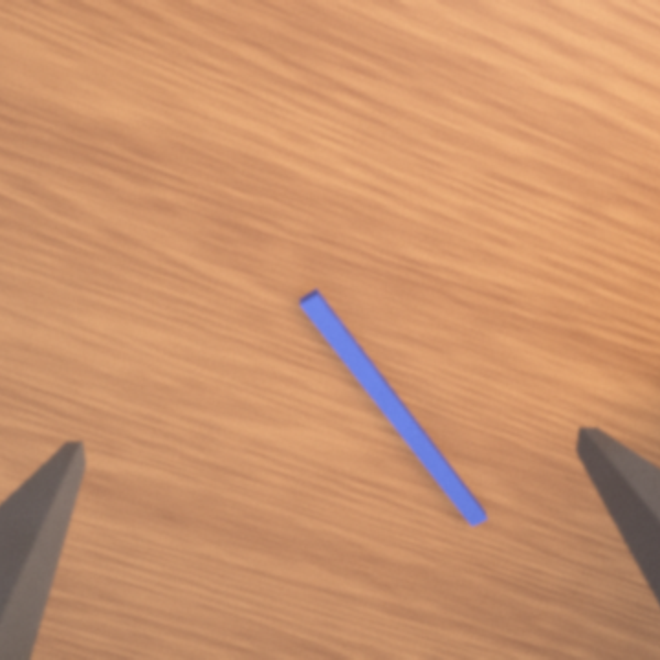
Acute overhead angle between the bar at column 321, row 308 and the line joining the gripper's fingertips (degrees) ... 56 deg
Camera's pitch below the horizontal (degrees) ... 60 deg
